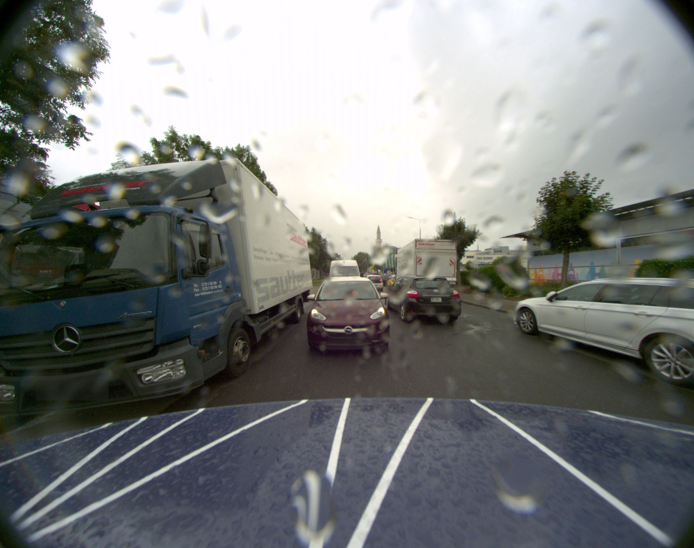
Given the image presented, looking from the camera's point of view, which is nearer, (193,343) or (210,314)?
(193,343)

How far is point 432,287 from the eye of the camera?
8261 millimetres

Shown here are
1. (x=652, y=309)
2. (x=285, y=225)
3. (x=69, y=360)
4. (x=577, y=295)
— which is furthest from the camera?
(x=285, y=225)

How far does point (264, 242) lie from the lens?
5093 mm

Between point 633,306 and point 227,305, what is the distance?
6288 millimetres

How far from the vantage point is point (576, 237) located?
466 inches

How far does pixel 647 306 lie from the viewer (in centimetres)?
372

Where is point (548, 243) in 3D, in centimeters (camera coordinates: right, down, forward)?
(1059, -175, 1291)

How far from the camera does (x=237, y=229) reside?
412 cm

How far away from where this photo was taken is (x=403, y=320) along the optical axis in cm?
753

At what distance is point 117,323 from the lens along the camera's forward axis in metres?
2.45

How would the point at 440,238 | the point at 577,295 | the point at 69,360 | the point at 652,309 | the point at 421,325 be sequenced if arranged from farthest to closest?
the point at 440,238
the point at 421,325
the point at 577,295
the point at 652,309
the point at 69,360

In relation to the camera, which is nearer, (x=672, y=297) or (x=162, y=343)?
(x=162, y=343)

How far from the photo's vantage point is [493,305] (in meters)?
12.6

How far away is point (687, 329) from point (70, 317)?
24.0 feet

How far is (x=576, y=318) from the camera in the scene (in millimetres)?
4767

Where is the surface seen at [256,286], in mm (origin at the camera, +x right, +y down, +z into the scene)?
(-1693, 178, 4503)

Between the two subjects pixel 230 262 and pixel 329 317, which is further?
pixel 329 317

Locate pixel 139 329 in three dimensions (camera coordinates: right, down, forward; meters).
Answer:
(-2.11, 0.53, 2.46)

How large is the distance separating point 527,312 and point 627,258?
48.8 ft

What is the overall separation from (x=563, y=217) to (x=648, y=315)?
10.2 meters

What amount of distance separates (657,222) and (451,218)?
13.1 metres

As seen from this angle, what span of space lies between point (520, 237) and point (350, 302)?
23735 millimetres
